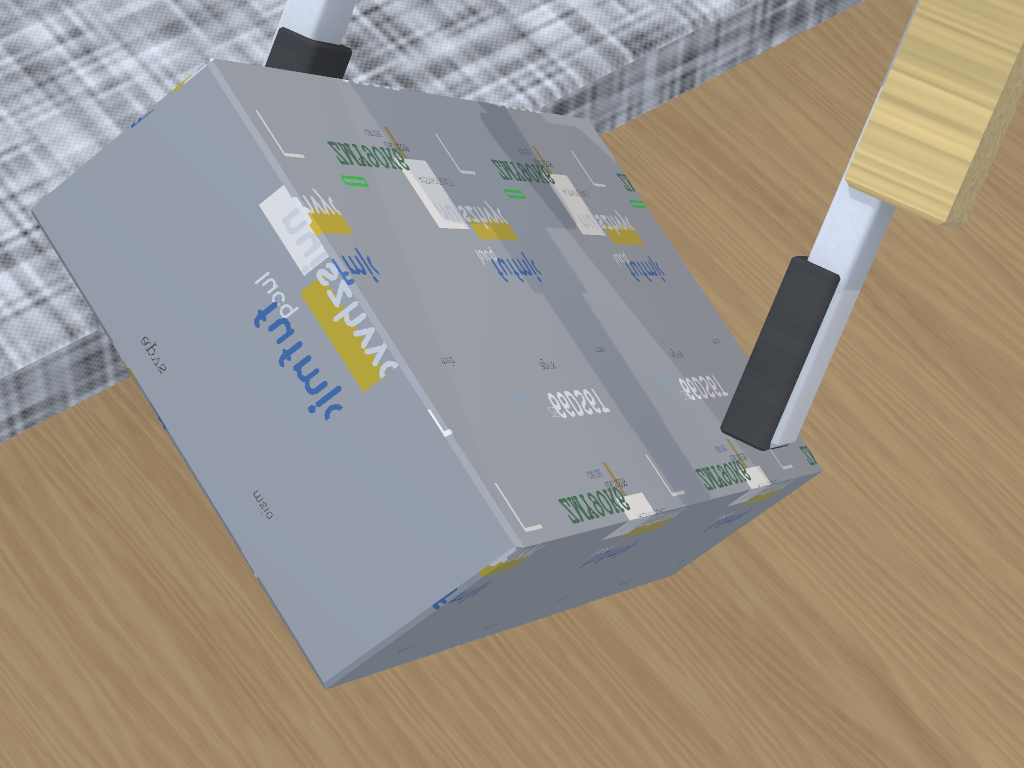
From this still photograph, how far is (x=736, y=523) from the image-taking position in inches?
19.65

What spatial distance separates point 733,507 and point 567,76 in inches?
12.90

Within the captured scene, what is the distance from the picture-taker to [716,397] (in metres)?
0.48

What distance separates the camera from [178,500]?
1450 mm

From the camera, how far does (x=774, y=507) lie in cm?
145.5

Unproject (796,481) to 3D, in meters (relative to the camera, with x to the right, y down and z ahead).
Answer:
(0.054, 0.018, 0.494)

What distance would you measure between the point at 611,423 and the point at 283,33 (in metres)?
0.09

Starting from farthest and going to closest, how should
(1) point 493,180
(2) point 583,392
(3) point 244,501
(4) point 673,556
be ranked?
1. (4) point 673,556
2. (1) point 493,180
3. (2) point 583,392
4. (3) point 244,501

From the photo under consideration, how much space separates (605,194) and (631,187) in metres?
0.02

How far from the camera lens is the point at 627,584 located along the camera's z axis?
483 mm

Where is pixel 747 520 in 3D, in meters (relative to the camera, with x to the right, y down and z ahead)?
(0.045, 0.026, 0.506)

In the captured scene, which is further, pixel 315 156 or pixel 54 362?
pixel 54 362

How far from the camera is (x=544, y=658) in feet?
4.55

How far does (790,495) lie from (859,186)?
1057mm

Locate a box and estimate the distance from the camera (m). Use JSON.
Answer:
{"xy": [413, 355], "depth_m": 0.370}

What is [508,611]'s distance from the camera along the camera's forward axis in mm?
415

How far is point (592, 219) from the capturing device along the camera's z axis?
481 mm

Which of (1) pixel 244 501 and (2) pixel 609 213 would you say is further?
(2) pixel 609 213
